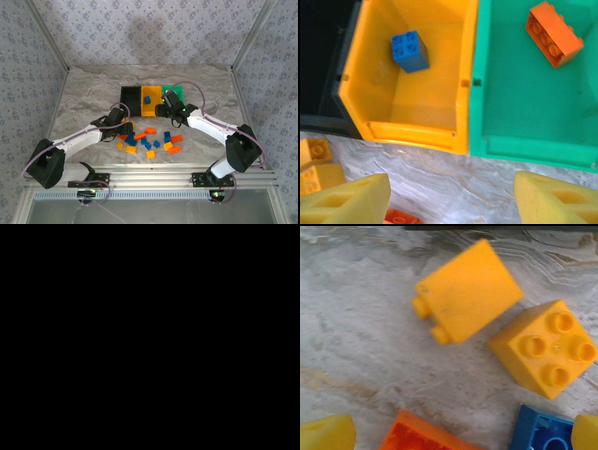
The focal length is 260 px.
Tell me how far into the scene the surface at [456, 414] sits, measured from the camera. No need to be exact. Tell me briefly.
Estimated at 6 inches.
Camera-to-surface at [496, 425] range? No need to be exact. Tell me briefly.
Roughly 6 inches from the viewpoint.
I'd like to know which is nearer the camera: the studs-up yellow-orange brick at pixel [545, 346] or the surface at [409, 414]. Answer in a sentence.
The studs-up yellow-orange brick at pixel [545, 346] is closer.
